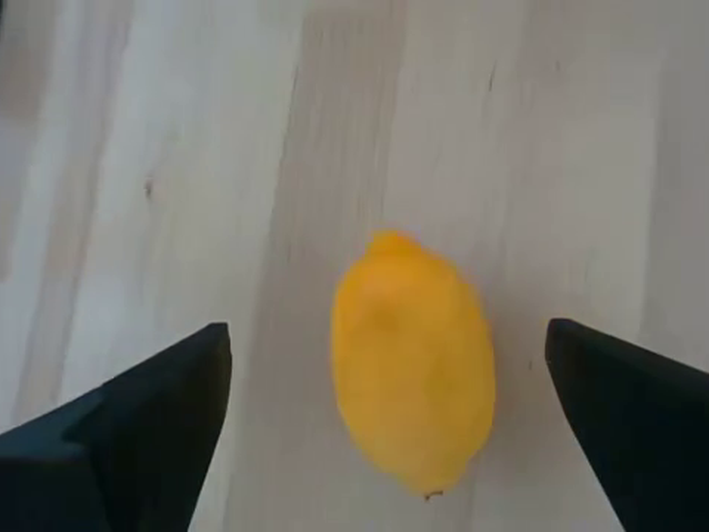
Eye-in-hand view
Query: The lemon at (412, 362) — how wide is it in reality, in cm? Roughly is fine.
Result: about 5 centimeters
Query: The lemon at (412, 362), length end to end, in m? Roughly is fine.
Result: about 0.07 meters
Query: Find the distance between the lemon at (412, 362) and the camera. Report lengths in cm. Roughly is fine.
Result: about 13 centimeters
